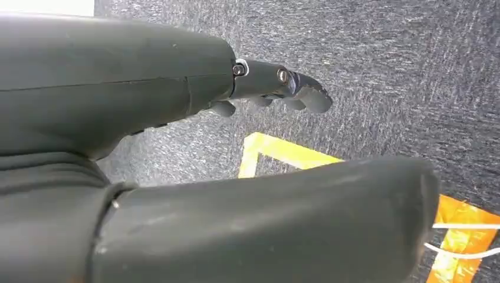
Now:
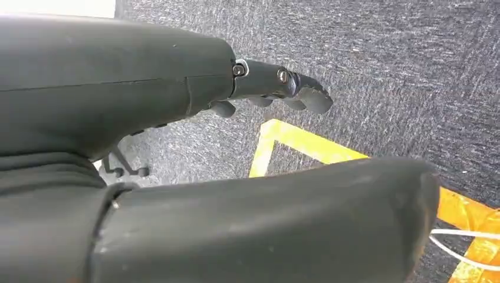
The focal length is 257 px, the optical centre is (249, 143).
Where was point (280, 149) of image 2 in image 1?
[265, 160]
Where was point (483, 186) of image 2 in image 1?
[450, 180]
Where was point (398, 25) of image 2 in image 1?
[362, 39]
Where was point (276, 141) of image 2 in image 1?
[259, 153]
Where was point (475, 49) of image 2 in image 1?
[429, 58]
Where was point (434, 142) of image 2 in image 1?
[404, 144]
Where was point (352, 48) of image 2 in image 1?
[324, 61]
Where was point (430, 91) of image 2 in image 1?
[396, 97]
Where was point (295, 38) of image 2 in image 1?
[270, 54]
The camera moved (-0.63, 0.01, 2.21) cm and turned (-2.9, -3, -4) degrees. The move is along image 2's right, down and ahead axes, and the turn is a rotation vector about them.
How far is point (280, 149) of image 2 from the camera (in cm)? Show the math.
Match in image 1: (265, 160)
Lens distortion: small
With the camera's turn undone = (265, 160) rotated by (2.9, 3, 4) degrees = (278, 149)
Disparity in x = 278 - 280 = -2 px, too small to triangulate
Estimated depth ≈ 69.2 cm
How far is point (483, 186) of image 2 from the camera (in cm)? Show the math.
Match in image 1: (450, 180)
Lens distortion: small
With the camera's turn undone = (450, 180) rotated by (2.9, 3, 4) degrees = (468, 183)
Disparity in x = 468 - 483 = -15 px
Pixels from centre = 468 - 249 = 219 px
Depth = (focal length * move right - pixels from centre * move ahead) / disparity = (257 * (-0.63) - 219 * 2.21) / (-15) = (-161.91 - 483.99) / (-15) = -645.9 / (-15) = 43.1 cm
